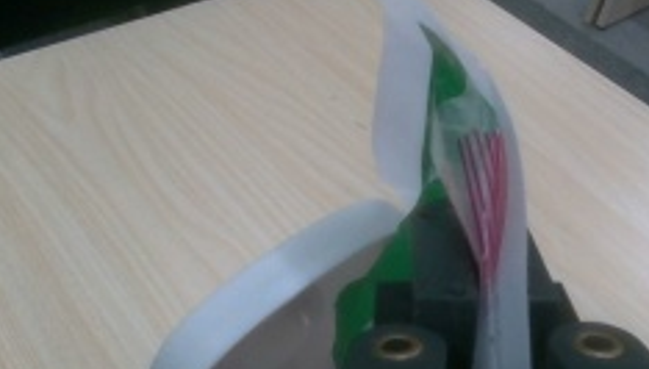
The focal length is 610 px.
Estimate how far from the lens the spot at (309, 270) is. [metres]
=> Its depth is about 0.117 m.
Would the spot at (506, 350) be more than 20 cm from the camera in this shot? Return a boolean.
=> False
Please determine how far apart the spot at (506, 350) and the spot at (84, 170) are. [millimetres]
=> I get 344 mm.
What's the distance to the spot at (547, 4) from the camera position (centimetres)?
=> 183.8 cm from the camera.
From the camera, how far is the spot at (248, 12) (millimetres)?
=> That's 496 mm.
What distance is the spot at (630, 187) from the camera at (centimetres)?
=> The spot at (630, 187) sits about 38.5 cm away.
